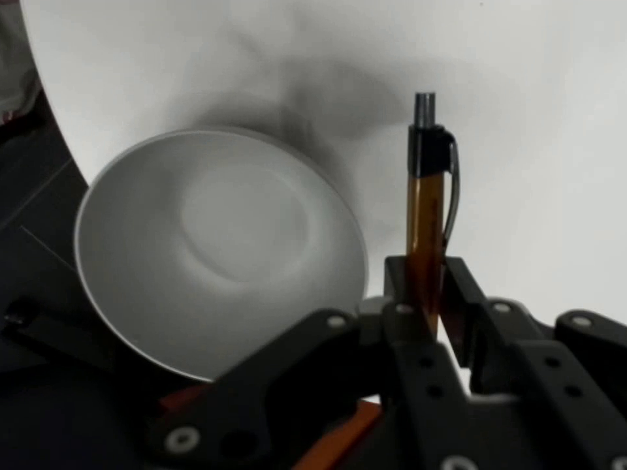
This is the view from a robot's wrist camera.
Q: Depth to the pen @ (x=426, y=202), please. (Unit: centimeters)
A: 14.4 centimetres
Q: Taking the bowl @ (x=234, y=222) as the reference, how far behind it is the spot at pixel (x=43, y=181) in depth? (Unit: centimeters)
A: 82.9 centimetres
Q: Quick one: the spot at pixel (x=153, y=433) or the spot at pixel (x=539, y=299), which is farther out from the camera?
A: the spot at pixel (x=539, y=299)
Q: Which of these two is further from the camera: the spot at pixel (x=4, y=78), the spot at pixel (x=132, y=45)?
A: the spot at pixel (x=4, y=78)
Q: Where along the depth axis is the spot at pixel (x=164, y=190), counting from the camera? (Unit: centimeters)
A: 31.7 centimetres
